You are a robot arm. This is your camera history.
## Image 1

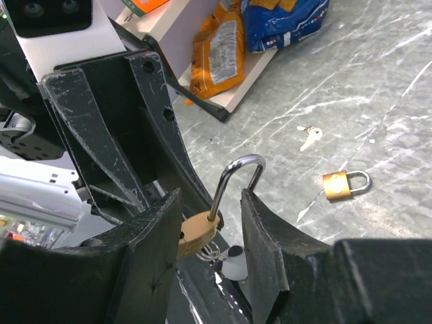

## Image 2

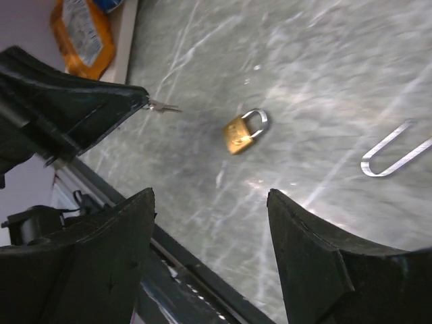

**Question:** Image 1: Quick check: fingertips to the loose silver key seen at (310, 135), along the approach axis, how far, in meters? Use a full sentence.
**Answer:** Along the tool axis, the loose silver key seen at (310, 135) sits beyond the tool tip by 0.226 meters.

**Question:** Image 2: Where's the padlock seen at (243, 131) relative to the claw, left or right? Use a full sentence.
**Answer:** With respect to the fingers, the padlock seen at (243, 131) is located on the right.

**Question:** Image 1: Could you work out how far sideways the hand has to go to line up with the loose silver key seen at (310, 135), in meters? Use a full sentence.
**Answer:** The lateral move that lines the hand up with the loose silver key seen at (310, 135) is 0.147 meters to the right.

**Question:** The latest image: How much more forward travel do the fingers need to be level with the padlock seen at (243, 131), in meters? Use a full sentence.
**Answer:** Looking down the gripper's axis, the fingertips are behind the padlock seen at (243, 131) by 0.134 meters.

